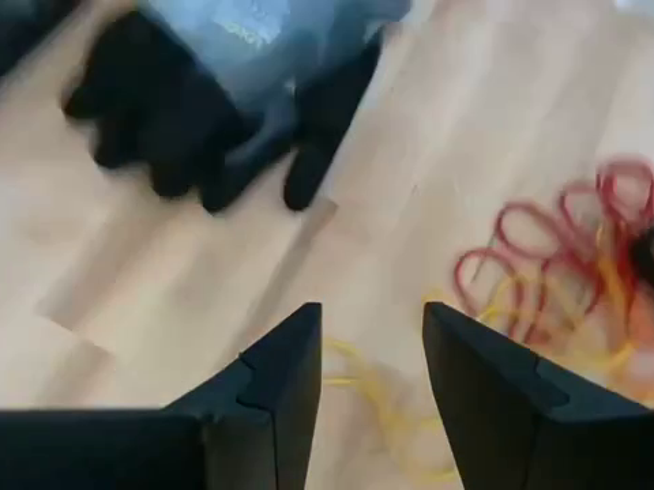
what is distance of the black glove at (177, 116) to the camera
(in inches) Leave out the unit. 8.5
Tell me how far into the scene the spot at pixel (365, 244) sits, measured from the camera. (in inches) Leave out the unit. 9.1
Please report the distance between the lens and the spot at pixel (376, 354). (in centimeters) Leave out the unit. 21.4
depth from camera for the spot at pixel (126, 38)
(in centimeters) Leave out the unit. 23.2
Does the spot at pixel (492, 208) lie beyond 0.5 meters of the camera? No
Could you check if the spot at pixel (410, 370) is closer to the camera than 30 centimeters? Yes
